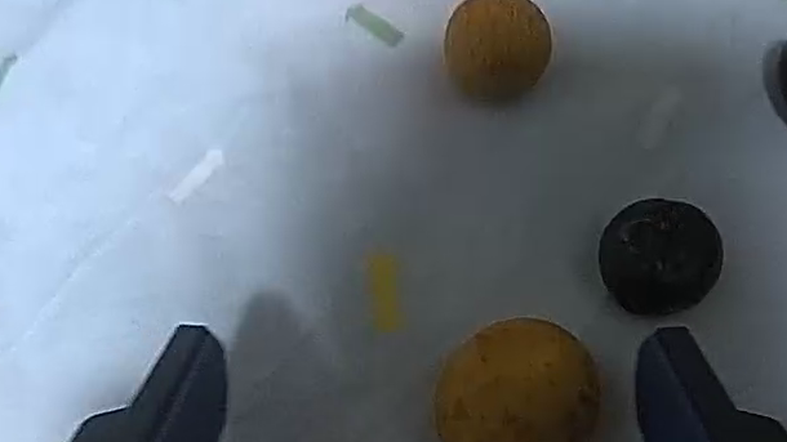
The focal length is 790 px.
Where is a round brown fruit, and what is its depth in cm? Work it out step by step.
Location: (514, 416)
Edges: (432, 405), (602, 395)
Span in pixels = sqrt((602 - 432)^2 + (405 - 395)^2) = 170 px
Actual span: about 2.6 cm
Depth = focal length * actual span / span in pixels = 790 * 2.6 / 170 = 12.1 cm
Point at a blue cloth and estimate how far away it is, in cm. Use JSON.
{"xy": [129, 61], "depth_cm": 17.6}
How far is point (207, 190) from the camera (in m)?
0.156
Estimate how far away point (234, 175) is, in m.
0.157
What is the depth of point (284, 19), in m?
0.178
